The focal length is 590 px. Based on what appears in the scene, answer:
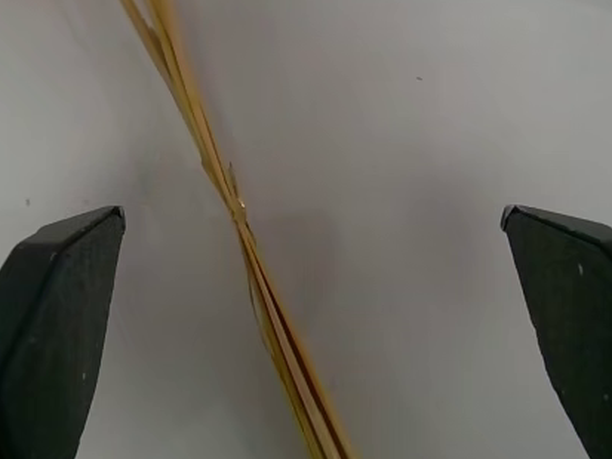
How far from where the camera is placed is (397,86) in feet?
0.499

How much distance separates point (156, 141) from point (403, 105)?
6.4cm

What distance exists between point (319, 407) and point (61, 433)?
6.6 centimetres

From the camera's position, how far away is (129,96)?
145 millimetres

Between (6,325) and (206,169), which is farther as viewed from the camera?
(206,169)

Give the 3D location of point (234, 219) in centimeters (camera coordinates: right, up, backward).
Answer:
(-1.7, 0.2, -14.0)

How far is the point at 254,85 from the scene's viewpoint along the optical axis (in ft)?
0.486

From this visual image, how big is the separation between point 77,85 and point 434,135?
92 millimetres

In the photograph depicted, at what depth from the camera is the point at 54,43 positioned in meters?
0.145

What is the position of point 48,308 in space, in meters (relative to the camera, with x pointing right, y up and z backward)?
(-0.031, -0.009, -0.068)

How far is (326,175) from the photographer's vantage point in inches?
5.68

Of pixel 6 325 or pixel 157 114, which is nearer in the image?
pixel 6 325

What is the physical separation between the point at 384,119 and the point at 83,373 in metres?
0.098

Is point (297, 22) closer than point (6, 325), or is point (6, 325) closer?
point (6, 325)

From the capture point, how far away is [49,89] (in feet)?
0.469

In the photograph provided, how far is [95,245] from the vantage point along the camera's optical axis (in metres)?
0.086

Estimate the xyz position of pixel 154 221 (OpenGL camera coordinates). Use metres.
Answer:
(-0.036, 0.002, -0.138)

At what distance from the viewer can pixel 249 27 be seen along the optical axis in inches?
5.95

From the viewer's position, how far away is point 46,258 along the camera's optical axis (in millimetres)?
72

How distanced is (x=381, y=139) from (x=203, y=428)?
0.080m

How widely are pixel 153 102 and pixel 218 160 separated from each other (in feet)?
0.076
